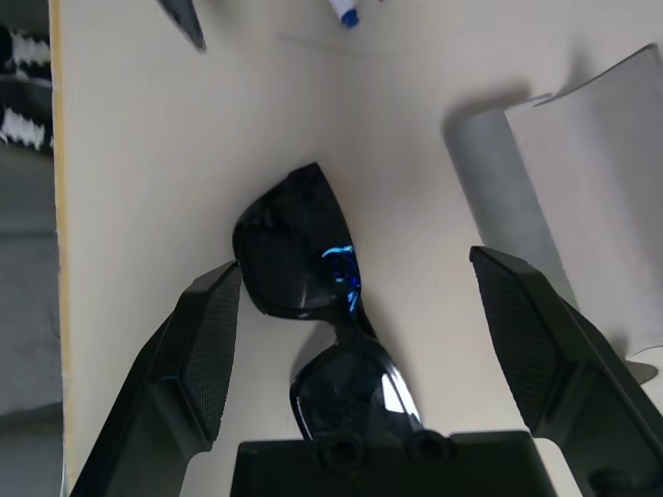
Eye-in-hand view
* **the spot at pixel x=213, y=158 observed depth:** 195 mm
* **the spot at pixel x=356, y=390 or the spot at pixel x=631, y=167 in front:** The spot at pixel x=356, y=390
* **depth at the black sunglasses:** 191 mm
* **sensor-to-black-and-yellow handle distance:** Not in view
